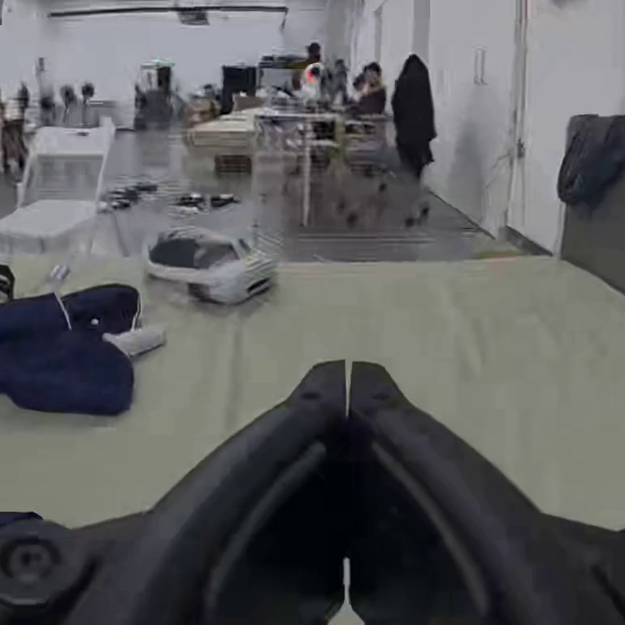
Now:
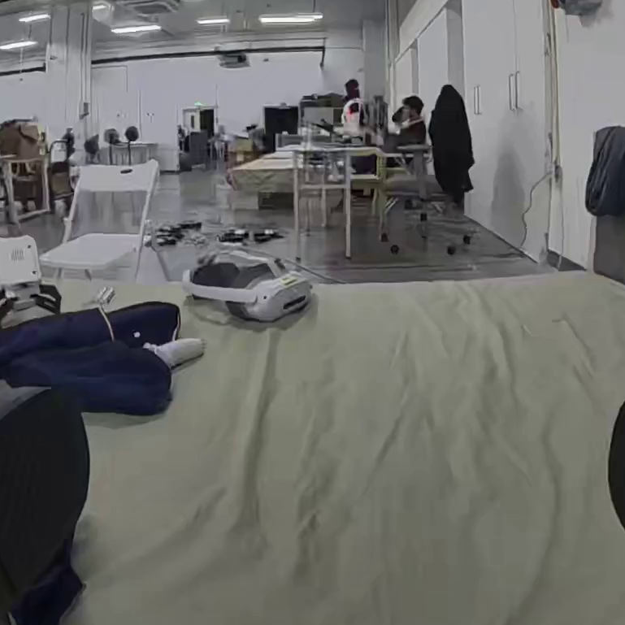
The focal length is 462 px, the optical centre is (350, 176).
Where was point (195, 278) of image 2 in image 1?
[154, 256]
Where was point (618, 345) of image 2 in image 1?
[591, 343]
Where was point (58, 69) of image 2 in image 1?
[15, 22]
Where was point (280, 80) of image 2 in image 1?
[240, 38]
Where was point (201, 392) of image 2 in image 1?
[164, 385]
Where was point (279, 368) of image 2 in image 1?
[245, 359]
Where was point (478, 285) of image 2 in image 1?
[446, 270]
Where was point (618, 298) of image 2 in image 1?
[587, 289]
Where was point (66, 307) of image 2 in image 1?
[20, 291]
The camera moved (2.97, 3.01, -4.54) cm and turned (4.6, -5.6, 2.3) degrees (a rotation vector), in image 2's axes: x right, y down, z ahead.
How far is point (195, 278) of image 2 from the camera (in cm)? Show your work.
In image 1: (154, 256)
Lens distortion: too large to triangulate
Depth: about 97.4 cm
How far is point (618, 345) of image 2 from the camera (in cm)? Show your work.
In image 1: (591, 343)
Lens distortion: too large to triangulate
Depth: about 69.2 cm
